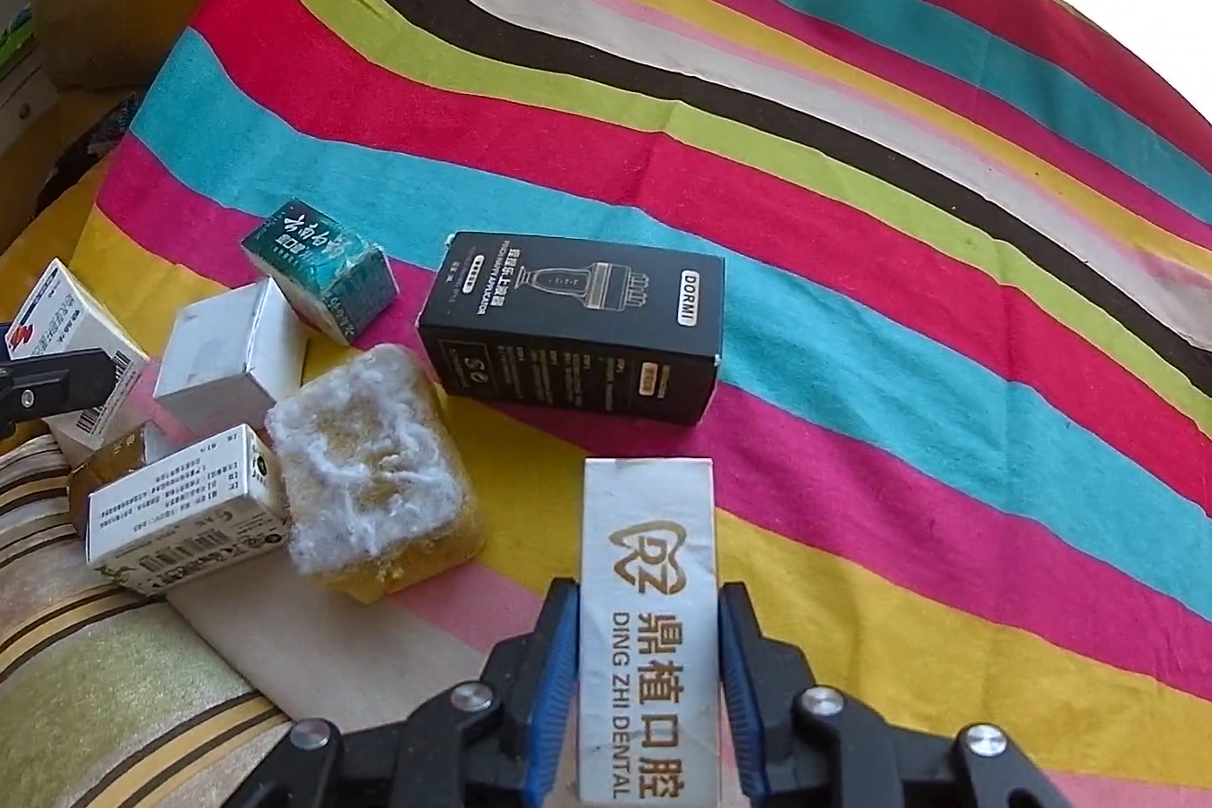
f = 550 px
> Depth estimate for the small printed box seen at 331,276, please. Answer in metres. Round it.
Depth: 0.15 metres.
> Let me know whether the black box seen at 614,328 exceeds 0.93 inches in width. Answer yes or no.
yes
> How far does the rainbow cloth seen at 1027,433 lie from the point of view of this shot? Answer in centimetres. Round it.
Roughly 19 centimetres from the viewpoint.
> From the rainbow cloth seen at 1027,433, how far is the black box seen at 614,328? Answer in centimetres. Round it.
Approximately 17 centimetres.
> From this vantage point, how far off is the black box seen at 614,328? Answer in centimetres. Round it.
Estimated at 14 centimetres.
